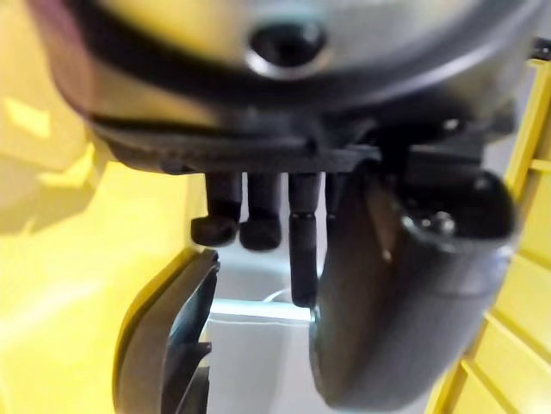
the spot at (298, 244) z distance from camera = 13.7 centimeters
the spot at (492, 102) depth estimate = 4.3 centimeters
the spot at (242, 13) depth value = 3.5 centimeters
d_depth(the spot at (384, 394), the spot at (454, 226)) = 2.0 centimeters
